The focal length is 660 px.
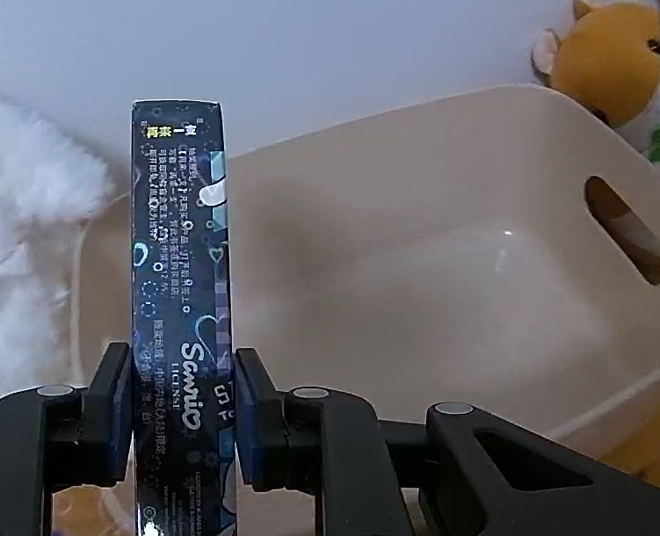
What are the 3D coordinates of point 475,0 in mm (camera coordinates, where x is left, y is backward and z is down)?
(-116, -453, -194)

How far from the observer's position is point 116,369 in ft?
0.398

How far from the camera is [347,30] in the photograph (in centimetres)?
43.5

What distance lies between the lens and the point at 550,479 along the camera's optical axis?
0.087m

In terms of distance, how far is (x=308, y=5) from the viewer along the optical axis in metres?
0.413

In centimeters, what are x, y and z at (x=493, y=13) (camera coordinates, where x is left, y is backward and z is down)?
(-13.1, -46.3, -18.7)

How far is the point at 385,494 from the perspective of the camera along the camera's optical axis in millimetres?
78

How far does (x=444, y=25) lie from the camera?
1.503 ft

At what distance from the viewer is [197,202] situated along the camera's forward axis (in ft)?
0.476

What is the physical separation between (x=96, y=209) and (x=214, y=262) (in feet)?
0.810

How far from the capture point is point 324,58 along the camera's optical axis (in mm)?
439

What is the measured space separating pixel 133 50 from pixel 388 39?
0.184 metres

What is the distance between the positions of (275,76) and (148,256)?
0.317 meters

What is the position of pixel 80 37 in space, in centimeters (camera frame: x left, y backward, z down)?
(14.2, -34.4, -13.5)

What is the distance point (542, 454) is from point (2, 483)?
0.074 metres

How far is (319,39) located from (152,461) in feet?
1.186

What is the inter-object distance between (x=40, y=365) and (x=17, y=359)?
0.016 m

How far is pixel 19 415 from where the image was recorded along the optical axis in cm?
8.9
